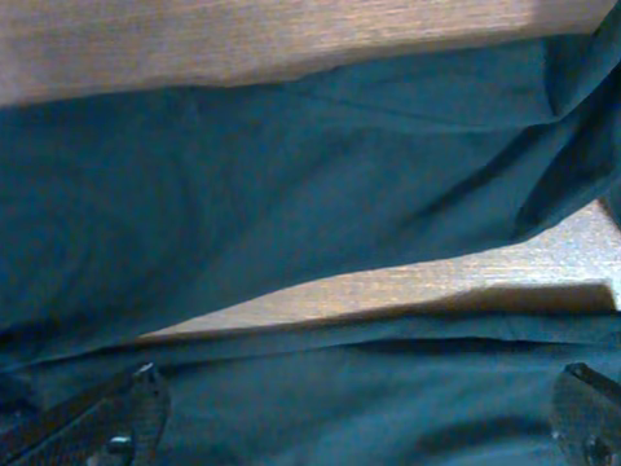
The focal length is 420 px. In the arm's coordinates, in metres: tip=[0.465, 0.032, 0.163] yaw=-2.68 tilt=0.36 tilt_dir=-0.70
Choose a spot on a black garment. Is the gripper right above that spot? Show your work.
Black garment: pixel (153, 205)
Going straight down, the gripper lands at: (399, 261)
Gap right in the picture ≈ -0.165 m
Gap up in the picture ≈ 0.033 m
Picture right, in the arm's axes = (cos(yaw), sin(yaw)) = (cos(-2.68), sin(-2.68)) = (-0.895, -0.445)
Picture up, in the arm's axes = (-sin(yaw), cos(yaw)) = (0.445, -0.895)
Move = gap right × picture right + gap up × picture up = -0.165 × (-0.895, -0.445) + 0.033 × (0.445, -0.895) = (0.162, 0.044) m
Goal = tip + move = (0.465, 0.032) + (0.162, 0.044) = (0.627, 0.076) m
Distance to move = √(0.162² + 0.044²) = 0.168 m
Lined up (within 0.02 m)? 0.168 ≥ 0.02, so no
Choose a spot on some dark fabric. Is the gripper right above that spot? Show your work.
Dark fabric: pixel (415, 388)
Going straight down, the gripper lands at: (399, 261)
Gap right in the picture ≈ 0.011 m
Gap up in the picture ≈ -0.081 m
Picture right, in the arm's axes = (cos(yaw), sin(yaw)) = (cos(-2.68), sin(-2.68)) = (-0.895, -0.445)
Picture up, in the arm's axes = (-sin(yaw), cos(yaw)) = (0.445, -0.895)
Move = gap right × picture right + gap up × picture up = 0.011 × (-0.895, -0.445) + (-0.081) × (0.445, -0.895) = (-0.046, 0.068) m
Goal = tip + move = (0.465, 0.032) + (-0.046, 0.068) = (0.419, 0.100) m
Distance to move = √((-0.046)² + 0.068²) = 0.082 m
Lined up (within 0.02 m)? 0.082 ≥ 0.02, so no
